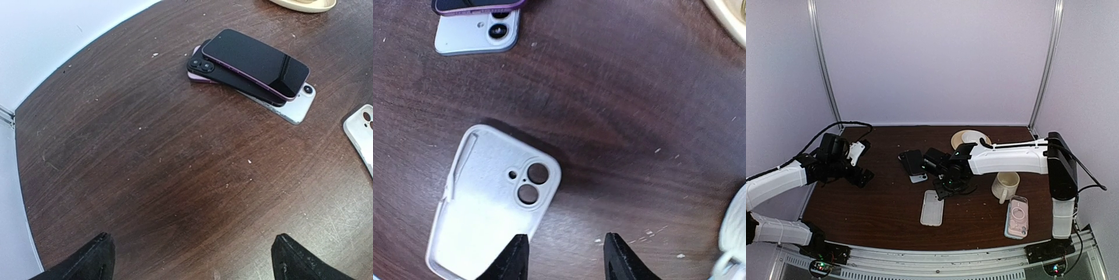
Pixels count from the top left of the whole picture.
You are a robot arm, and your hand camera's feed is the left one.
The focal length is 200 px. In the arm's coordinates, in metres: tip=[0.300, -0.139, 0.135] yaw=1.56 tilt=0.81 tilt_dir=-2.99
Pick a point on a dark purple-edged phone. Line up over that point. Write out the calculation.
Dark purple-edged phone: at (256, 63)
Going straight down, the gripper lands at: (211, 232)
Gap right in the picture ≈ 0.070 m
Gap up in the picture ≈ 0.206 m
Picture right, in the arm's axes = (cos(yaw), sin(yaw)) = (cos(1.56), sin(1.56)) = (0.011, 1.000)
Picture up, in the arm's axes = (-sin(yaw), cos(yaw)) = (-1.000, 0.011)
Move = gap right * picture right + gap up * picture up = 0.070 * (0.011, 1.000) + 0.206 * (-1.000, 0.011) = (-0.205, 0.072) m
New position = tip + move = (0.300, -0.139) + (-0.205, 0.072) = (0.095, -0.067) m
Distance to move = sqrt((-0.205)^2 + 0.072^2) = 0.217 m
Lined up before the move (within 0.02 m)? 0.217 >= 0.02, so no
